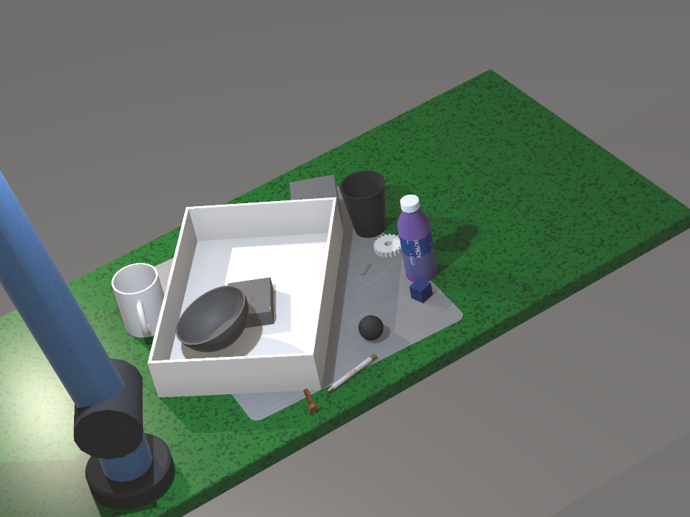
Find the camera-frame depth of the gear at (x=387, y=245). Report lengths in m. 2.96m
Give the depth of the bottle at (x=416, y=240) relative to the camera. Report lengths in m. 2.83m
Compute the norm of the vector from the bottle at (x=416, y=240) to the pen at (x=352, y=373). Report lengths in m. 0.25m
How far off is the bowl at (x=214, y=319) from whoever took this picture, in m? 2.85m
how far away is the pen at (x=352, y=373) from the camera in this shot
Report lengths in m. 2.74m
